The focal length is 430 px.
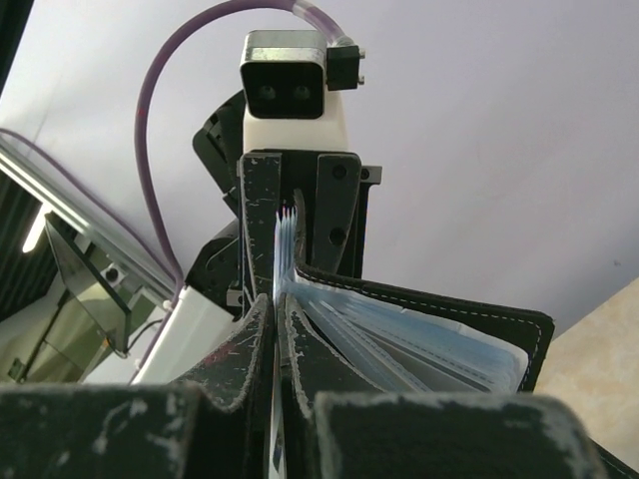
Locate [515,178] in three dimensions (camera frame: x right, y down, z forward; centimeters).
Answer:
(26.5, -8.3, 60.2)

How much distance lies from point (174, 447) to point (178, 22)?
27.46 inches

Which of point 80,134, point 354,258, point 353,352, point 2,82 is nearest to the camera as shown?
point 353,352

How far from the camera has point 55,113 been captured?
711 millimetres

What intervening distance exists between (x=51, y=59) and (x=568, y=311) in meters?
0.900

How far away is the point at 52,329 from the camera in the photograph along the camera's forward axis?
4.306 metres

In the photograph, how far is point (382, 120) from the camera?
2.001 feet

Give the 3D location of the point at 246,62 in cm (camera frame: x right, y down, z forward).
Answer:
(-3.6, -8.6, 20.7)

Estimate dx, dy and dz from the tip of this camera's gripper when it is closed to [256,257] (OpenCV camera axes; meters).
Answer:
(-0.017, -0.012, 0.063)

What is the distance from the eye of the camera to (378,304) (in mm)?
138

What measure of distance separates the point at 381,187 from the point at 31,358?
5231mm

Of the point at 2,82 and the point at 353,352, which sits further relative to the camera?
the point at 2,82

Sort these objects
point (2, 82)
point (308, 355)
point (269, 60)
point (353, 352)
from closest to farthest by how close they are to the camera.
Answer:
point (308, 355)
point (353, 352)
point (269, 60)
point (2, 82)

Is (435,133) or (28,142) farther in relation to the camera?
(28,142)

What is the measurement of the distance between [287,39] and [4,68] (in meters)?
2.555

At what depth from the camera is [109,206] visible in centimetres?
75.5

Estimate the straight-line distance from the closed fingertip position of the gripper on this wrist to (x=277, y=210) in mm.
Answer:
79

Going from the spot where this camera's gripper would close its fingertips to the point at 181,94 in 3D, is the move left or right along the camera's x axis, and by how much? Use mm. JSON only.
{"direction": "left", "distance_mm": 199}

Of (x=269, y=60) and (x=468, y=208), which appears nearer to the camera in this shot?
(x=269, y=60)

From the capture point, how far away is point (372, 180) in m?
0.241

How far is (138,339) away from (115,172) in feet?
1.007

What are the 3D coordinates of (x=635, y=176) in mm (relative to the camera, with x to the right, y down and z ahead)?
(400, -81, 572)

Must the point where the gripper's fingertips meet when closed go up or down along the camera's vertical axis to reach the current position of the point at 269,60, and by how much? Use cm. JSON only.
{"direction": "up", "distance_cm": 10.8}

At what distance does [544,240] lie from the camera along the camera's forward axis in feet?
2.047

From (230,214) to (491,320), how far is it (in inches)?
23.84

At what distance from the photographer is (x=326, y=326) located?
0.131 meters

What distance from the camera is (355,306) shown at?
139mm
